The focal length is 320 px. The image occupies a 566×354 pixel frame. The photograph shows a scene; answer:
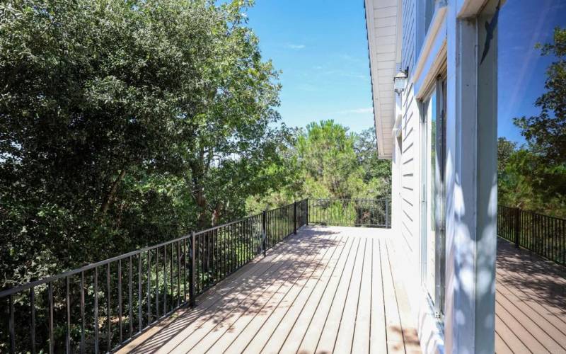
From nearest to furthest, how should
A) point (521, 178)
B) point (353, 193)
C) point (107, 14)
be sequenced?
point (521, 178)
point (107, 14)
point (353, 193)

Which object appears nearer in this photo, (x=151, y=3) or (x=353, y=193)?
(x=151, y=3)

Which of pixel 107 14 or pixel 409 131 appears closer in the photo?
pixel 409 131

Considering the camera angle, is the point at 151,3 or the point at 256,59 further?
the point at 256,59

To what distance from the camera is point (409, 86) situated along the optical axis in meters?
3.60

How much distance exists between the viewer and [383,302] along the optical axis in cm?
368

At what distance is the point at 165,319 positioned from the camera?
329 cm

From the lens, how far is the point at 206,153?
9.12 metres

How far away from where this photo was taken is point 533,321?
0.93 meters

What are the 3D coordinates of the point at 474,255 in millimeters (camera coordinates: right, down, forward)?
(789, 322, 1324)

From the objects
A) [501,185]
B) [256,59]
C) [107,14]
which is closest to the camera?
[501,185]

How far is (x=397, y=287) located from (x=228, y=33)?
8106 millimetres

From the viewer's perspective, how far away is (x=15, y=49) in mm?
3801

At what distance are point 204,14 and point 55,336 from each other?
7.03 meters

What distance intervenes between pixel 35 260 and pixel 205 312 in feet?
12.3

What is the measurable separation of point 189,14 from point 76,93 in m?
3.05

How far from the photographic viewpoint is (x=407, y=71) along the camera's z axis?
406 cm

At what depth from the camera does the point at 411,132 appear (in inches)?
138

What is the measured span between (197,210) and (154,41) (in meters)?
4.88

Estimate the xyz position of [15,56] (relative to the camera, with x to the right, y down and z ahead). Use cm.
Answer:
(-323, -146, 388)

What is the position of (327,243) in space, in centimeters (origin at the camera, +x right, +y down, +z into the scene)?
(100, 149, 717)

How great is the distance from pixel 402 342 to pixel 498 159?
7.09 ft

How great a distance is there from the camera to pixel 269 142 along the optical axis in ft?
30.1
